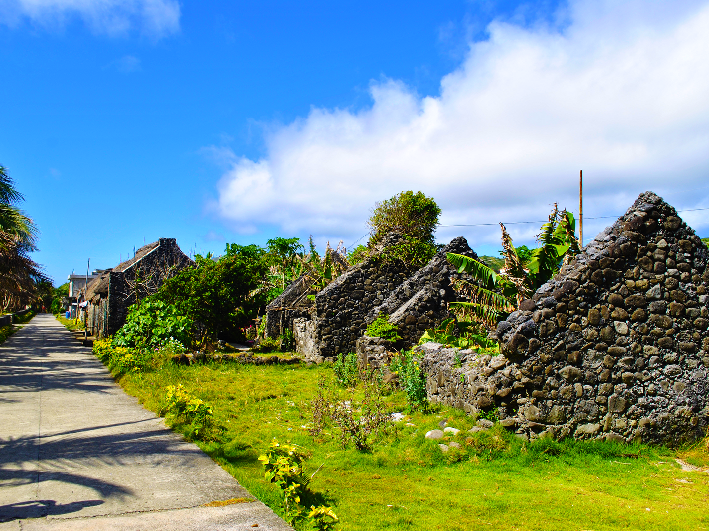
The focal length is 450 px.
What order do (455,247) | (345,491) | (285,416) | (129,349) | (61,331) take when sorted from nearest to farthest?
(345,491)
(285,416)
(455,247)
(129,349)
(61,331)

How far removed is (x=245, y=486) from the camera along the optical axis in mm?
4943

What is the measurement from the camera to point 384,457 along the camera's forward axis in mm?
6264

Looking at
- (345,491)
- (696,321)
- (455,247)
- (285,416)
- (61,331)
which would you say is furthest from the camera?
(61,331)

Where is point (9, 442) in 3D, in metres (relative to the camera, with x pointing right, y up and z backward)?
(-4.73, -2.43, -6.24)

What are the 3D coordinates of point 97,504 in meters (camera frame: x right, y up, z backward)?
(-2.43, -2.27, -4.29)

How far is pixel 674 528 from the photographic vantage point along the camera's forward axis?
4383 millimetres

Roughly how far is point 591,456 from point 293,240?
946 inches

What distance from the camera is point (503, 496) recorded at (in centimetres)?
512

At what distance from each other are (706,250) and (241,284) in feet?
51.5

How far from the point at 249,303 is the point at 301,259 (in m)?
3.82

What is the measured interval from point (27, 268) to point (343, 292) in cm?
1421

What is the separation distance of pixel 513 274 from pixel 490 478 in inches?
168

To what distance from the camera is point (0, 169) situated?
16123 millimetres

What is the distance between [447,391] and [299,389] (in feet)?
13.7

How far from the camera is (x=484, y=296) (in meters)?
9.17

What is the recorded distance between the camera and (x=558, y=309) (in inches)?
260

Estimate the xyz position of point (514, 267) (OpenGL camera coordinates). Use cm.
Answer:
(310, -5, -881)

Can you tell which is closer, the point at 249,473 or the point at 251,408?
the point at 249,473

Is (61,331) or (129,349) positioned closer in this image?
(129,349)

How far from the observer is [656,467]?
5881mm

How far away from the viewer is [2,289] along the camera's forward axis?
70.2ft
